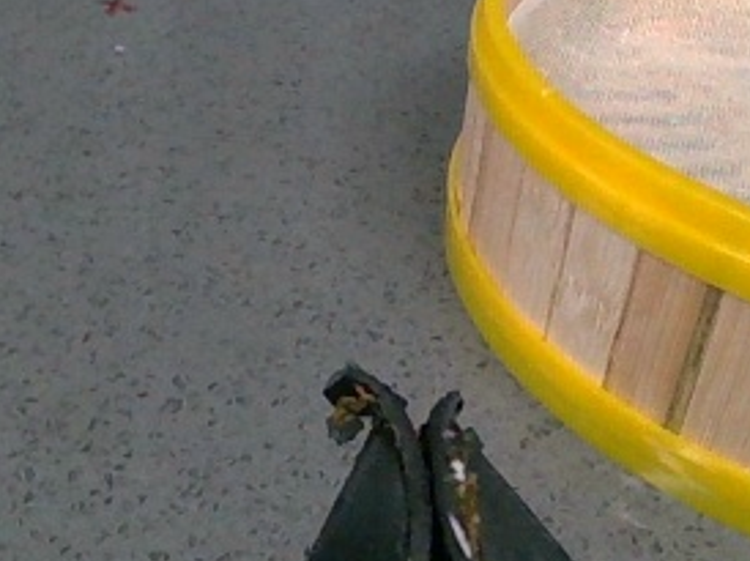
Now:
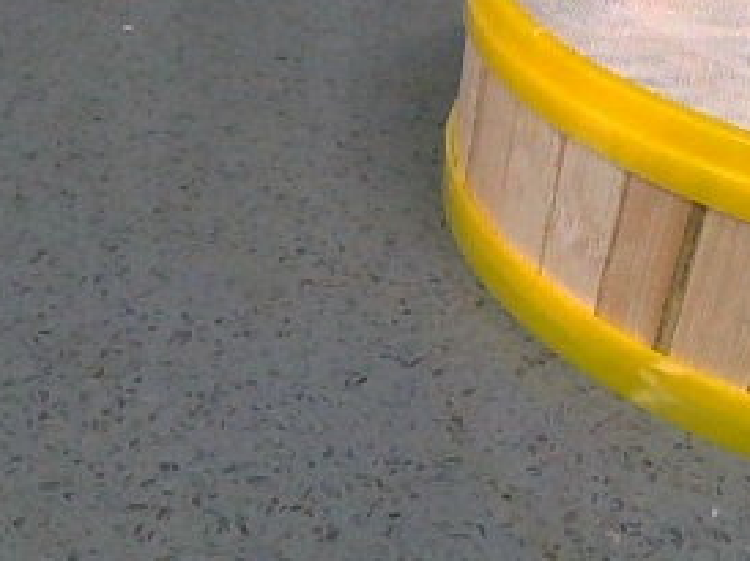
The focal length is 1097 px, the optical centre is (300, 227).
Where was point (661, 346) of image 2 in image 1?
[672, 424]
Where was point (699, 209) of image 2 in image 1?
[715, 292]
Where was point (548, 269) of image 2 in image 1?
[555, 336]
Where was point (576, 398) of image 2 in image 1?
[582, 473]
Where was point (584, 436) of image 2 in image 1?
[591, 517]
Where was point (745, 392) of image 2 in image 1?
out of view
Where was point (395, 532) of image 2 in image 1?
out of view
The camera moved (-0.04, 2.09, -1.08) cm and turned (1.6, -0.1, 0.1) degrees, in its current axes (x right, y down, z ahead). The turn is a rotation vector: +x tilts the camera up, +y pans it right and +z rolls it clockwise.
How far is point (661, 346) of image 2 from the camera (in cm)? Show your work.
In image 1: (672, 424)
Lens distortion: small
Without the rotation = (672, 424) rotated by (-1.6, 0.1, -0.1) degrees = (677, 455)
Shift in y = 455 − 346 = 109 px
Pixels from centre = 455 − 227 = 228 px
Depth = (focal length × move down − pixels from centre × move ahead) / shift = (1097 × 2.09 − 228 × (-1.08)) / 109 = (2292.73 − (-246.24)) / 109 = 2538.97 / 109 = 23.3 cm
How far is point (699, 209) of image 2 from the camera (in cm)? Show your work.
In image 1: (715, 292)
Lens distortion: small
Without the rotation = (715, 292) rotated by (-1.6, 0.1, -0.1) degrees = (718, 322)
Shift in y = 322 − 209 = 113 px
Pixels from centre = 322 − 227 = 95 px
Depth = (focal length × move down − pixels from centre × move ahead) / shift = (1097 × 2.09 − 95 × (-1.08)) / 113 = (2292.73 − (-102.6)) / 113 = 2395.33 / 113 = 21.2 cm
